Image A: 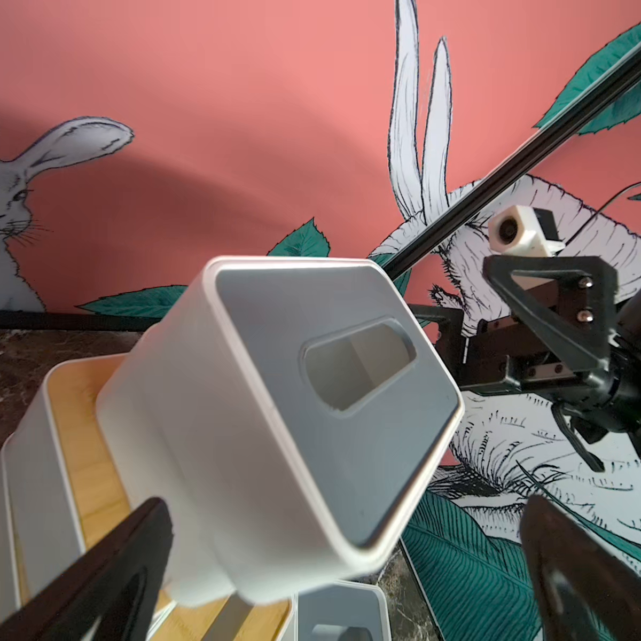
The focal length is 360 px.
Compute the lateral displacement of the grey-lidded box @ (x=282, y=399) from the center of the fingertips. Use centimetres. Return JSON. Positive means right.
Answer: {"right_cm": -2.2}
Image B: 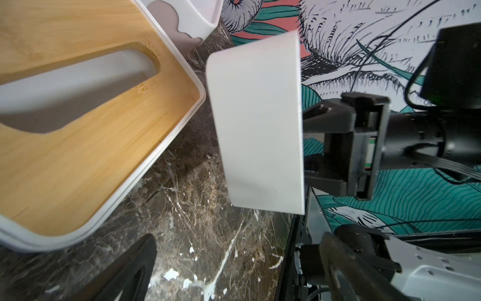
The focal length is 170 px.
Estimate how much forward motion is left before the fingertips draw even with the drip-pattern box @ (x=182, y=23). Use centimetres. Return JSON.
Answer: {"estimate_cm": 17.6}
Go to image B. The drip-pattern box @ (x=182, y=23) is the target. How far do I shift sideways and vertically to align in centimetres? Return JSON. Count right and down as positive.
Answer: {"right_cm": -6.3, "down_cm": -11.9}
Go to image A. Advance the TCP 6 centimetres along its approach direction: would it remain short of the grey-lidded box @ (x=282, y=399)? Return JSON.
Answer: {"estimate": false}
